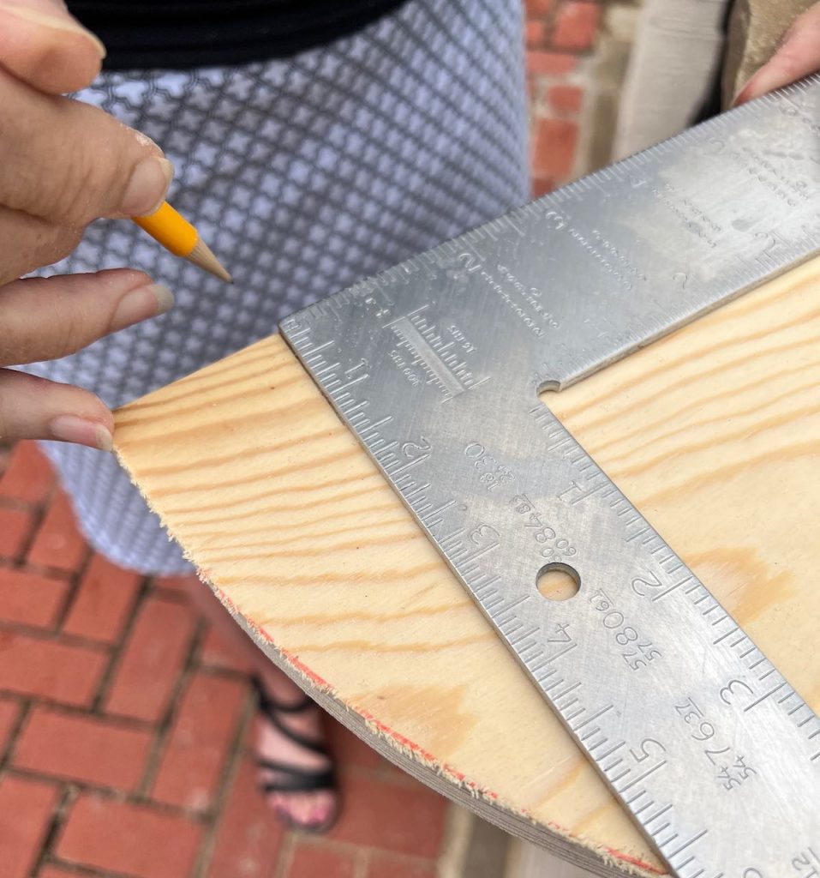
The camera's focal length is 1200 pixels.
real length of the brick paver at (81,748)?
0.2 m.

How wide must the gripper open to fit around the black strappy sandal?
0.1 m.

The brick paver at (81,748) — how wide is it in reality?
0.1 m.

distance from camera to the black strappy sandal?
1.6 m.

